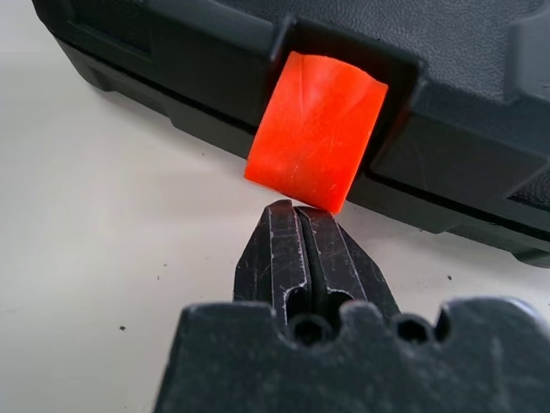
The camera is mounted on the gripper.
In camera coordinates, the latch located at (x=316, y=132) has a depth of 0.08 meters.
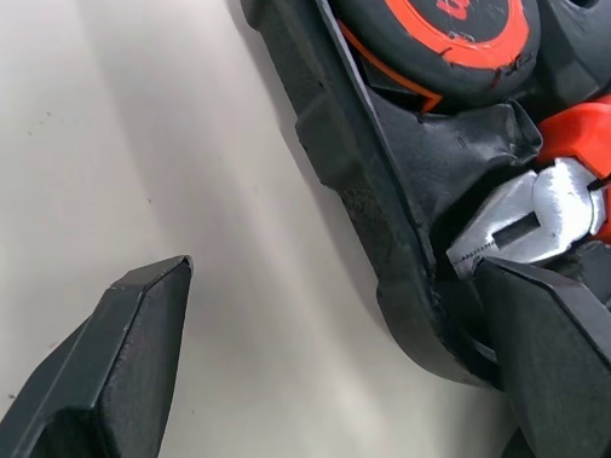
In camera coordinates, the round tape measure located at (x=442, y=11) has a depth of 0.11 meters.
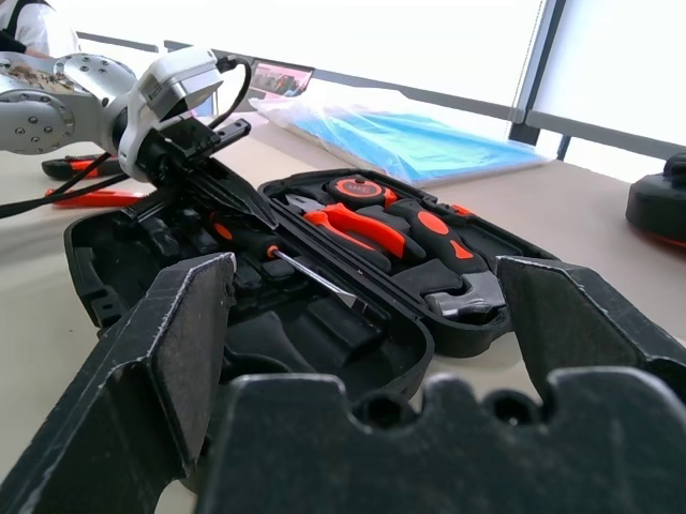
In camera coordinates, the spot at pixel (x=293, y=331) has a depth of 0.23 meters.
